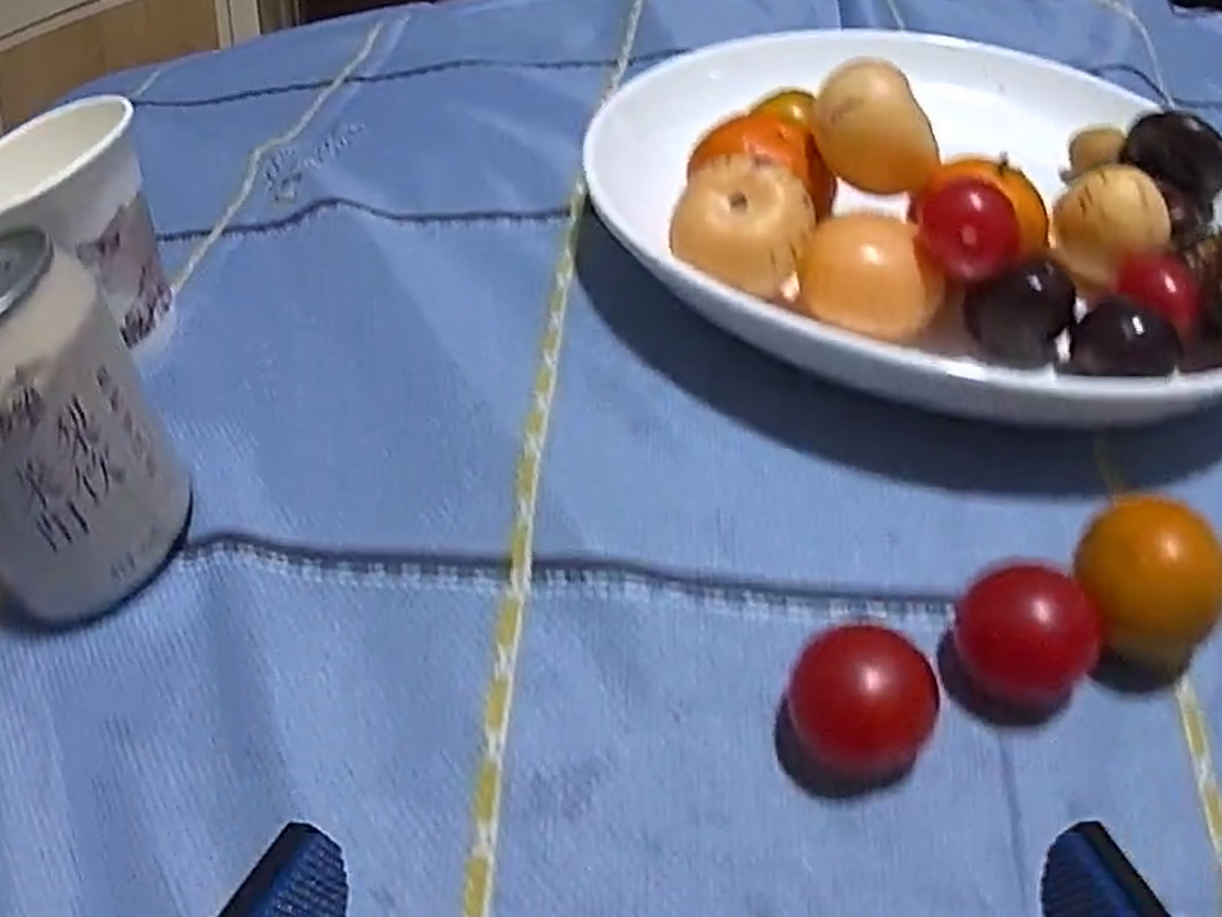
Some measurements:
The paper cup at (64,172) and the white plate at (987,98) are 36.2cm apart.
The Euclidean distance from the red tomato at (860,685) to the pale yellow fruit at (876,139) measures 16.3cm.
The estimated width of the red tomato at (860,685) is 2.9cm.
